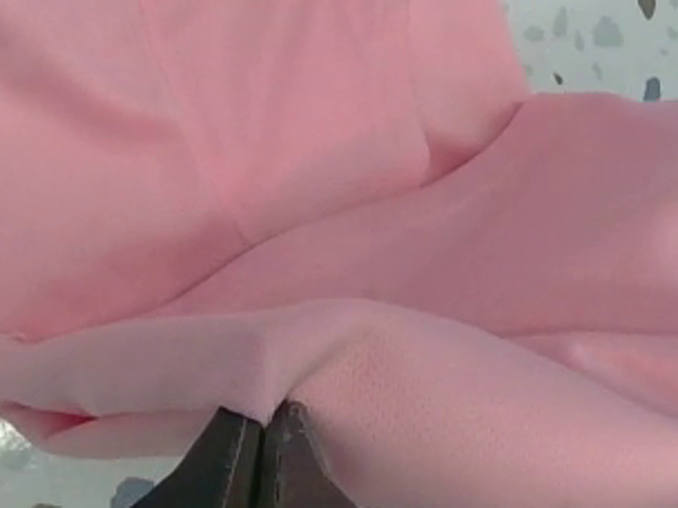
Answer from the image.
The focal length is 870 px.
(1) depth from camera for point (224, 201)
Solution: 30.0 cm
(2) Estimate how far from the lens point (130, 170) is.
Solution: 28.3 cm
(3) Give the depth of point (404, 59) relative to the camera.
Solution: 33.9 cm
